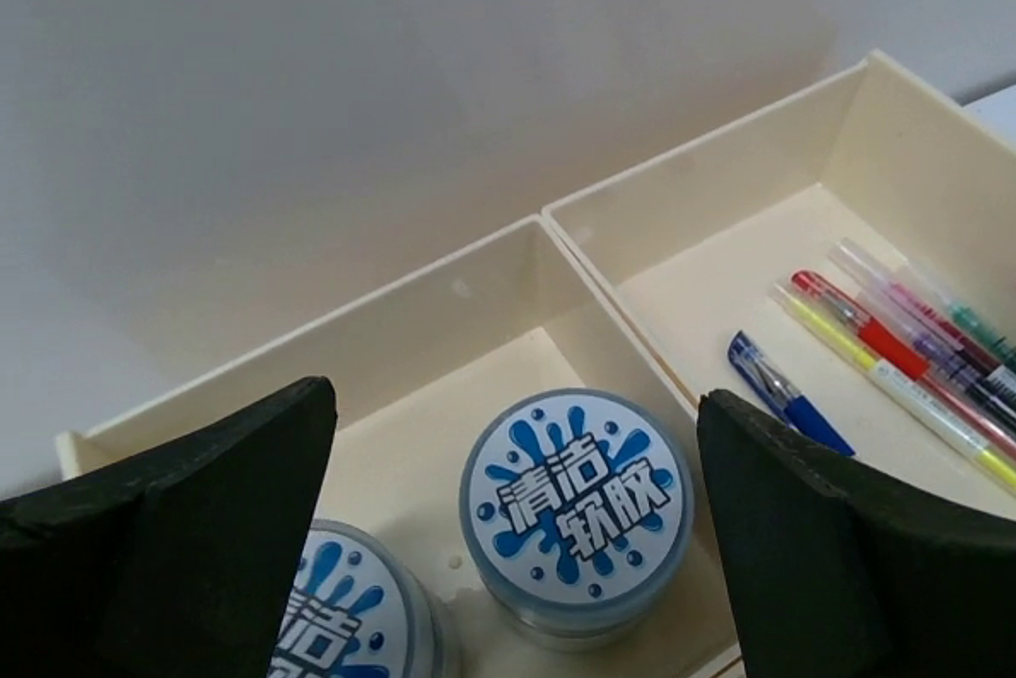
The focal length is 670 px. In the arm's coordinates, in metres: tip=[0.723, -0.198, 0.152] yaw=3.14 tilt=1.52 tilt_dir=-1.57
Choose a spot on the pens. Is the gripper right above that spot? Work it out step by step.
Pens: pixel (924, 362)
Spot straight below the gripper: (522, 476)
Error right in the picture ≈ 0.159 m
Error up in the picture ≈ 0.074 m
Picture right, in the arm's axes = (cos(yaw), sin(yaw)) = (cos(3.14), sin(3.14)) = (-1.000, 0.002)
Picture up, in the arm's axes = (-sin(yaw), cos(yaw)) = (-0.002, -1.000)
Move = error right × picture right + error up × picture up = 0.159 × (-1.000, 0.002) + 0.074 × (-0.002, -1.000) = (-0.159, -0.074) m
Target = tip + move = (0.723, -0.198) + (-0.159, -0.074) = (0.564, -0.272) m
Distance to move = √((-0.159)² + (-0.074)²) = 0.175 m
Lined up (within 0.02 m)? 0.175 ≥ 0.02, so no
